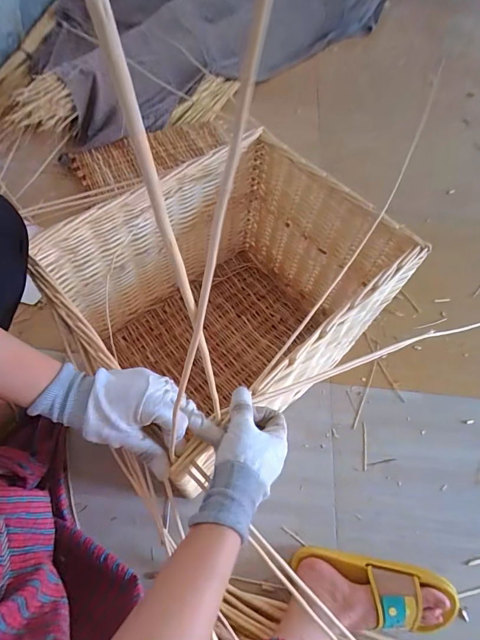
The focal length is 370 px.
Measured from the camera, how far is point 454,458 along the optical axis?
76.5 cm

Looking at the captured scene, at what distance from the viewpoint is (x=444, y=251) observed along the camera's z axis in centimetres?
106.7

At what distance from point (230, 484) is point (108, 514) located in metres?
0.455

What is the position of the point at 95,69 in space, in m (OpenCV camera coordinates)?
(-0.425, -0.734, 1.088)

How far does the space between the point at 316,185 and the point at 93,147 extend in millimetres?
774

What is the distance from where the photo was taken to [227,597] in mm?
592

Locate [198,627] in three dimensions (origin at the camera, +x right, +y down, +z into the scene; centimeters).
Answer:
(-3.0, 22.1, 26.6)

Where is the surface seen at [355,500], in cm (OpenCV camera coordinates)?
(22.5, 34.9, 71.8)

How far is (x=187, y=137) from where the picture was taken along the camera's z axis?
1223 millimetres

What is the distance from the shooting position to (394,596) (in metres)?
0.554

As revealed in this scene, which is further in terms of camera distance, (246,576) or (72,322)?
(246,576)

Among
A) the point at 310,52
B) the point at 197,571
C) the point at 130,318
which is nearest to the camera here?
the point at 197,571

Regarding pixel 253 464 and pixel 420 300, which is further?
pixel 420 300

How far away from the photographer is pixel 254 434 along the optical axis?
0.388m

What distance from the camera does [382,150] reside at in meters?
1.311

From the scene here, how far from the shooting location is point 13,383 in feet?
1.178

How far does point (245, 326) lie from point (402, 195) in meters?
0.694

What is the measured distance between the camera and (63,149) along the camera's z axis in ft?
3.664

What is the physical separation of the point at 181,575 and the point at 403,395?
27.06 inches

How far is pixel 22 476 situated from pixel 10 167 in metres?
1.027

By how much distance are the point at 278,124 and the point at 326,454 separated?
4.079ft

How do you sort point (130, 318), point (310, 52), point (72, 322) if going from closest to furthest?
point (72, 322) < point (130, 318) < point (310, 52)

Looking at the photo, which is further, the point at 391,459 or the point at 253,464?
the point at 391,459
